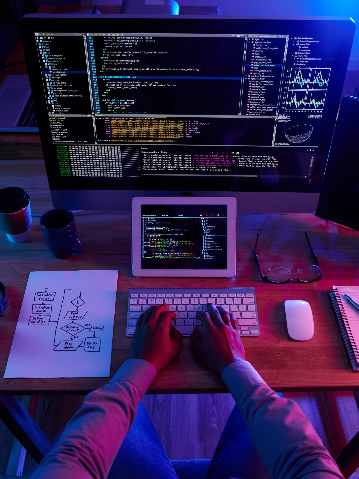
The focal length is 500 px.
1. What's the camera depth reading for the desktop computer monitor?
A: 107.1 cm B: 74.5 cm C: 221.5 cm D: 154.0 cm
A
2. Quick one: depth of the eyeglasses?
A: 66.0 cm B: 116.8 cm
B
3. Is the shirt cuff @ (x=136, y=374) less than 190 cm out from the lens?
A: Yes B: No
A
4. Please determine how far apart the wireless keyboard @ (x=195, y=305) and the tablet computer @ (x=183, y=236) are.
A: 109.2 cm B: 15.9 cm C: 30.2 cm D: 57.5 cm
B
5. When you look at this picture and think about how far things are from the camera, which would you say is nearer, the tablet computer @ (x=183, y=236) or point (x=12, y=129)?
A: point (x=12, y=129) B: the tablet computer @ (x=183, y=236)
B
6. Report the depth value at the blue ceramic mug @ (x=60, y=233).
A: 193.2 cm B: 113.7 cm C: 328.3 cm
B
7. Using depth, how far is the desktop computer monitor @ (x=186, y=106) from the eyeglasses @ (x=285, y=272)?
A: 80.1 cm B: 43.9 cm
B
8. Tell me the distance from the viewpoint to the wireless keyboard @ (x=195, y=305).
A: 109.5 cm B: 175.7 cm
A
